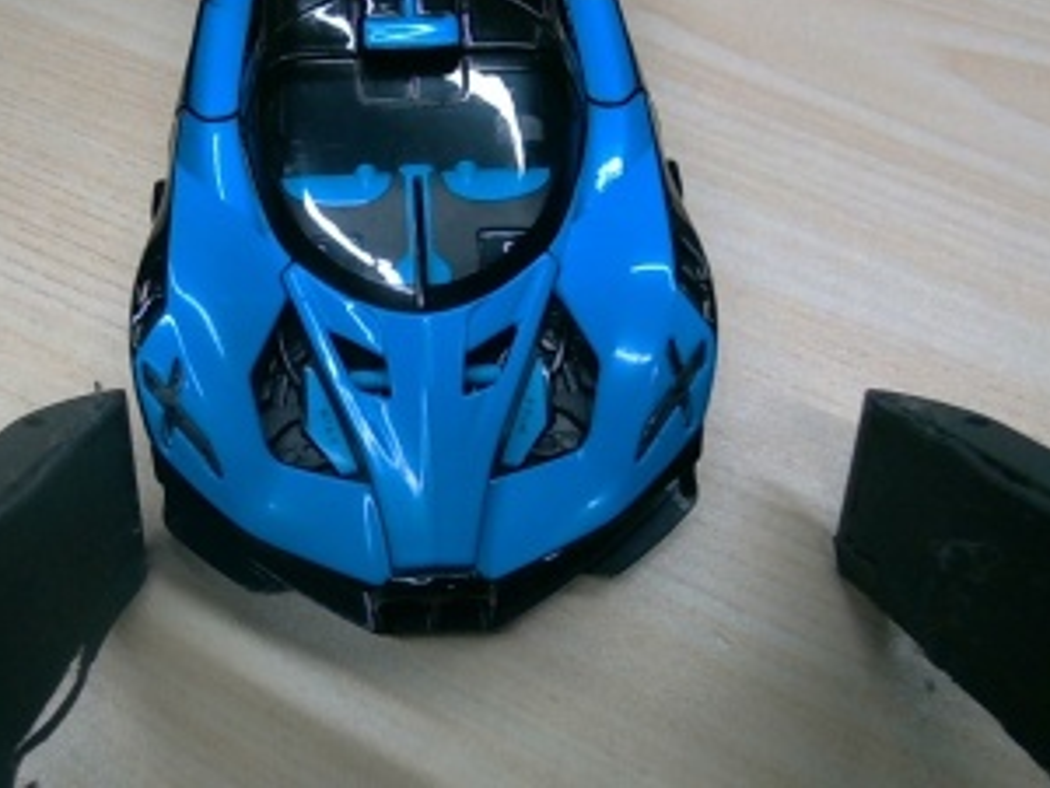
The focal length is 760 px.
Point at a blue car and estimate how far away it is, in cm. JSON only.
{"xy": [425, 306], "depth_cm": 8.7}
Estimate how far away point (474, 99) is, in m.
0.088
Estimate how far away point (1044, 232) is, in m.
0.121
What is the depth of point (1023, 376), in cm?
10.9
